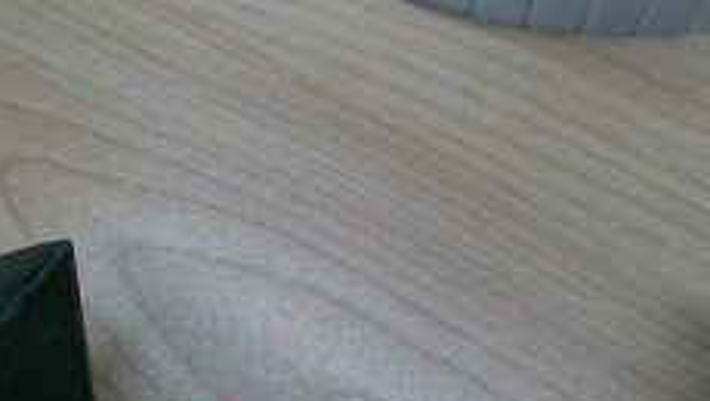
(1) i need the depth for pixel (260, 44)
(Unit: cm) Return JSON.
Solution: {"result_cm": 12.5}
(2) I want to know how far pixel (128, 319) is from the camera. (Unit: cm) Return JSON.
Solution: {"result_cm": 10.0}
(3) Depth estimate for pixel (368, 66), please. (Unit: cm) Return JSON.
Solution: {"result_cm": 12.3}
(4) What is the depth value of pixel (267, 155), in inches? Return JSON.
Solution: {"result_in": 4.5}
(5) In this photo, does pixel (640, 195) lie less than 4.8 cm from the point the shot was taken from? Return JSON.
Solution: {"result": false}
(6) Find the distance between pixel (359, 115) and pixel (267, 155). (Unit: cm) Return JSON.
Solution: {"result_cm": 1.8}
